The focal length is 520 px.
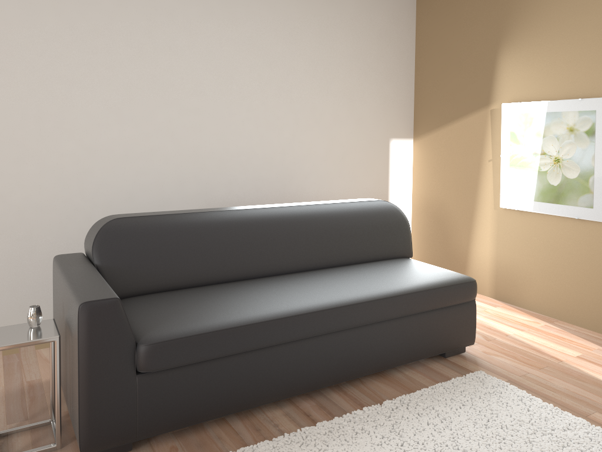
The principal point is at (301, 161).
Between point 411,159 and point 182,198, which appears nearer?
point 182,198

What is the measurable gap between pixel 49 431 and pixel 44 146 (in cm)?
175

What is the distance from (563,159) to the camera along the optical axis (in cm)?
362

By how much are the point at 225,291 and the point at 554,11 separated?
298 centimetres

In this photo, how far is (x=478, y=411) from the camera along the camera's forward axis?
2.37 meters

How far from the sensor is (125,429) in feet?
6.70

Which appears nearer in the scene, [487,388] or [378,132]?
[487,388]

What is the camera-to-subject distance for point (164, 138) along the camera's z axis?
3.70 m

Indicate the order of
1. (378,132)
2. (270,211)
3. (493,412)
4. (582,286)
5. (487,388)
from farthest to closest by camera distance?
(378,132)
(582,286)
(270,211)
(487,388)
(493,412)

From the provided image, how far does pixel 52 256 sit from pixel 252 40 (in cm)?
210

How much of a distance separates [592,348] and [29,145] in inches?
147

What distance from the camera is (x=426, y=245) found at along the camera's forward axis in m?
4.80

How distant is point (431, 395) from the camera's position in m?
2.51

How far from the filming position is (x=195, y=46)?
3787mm

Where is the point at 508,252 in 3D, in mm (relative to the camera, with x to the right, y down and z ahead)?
(1624, 709, 4043)

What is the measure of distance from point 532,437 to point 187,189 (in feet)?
8.59

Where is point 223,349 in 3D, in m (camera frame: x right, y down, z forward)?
(-0.33, 0.80, 2.21)

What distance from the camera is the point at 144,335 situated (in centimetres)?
210

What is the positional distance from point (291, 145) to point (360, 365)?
202cm

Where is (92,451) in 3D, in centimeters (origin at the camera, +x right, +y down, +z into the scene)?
(-80, 111, 199)

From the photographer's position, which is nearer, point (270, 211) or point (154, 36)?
point (270, 211)

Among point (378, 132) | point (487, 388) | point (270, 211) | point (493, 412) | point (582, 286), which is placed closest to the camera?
point (493, 412)

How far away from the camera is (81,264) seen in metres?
2.51
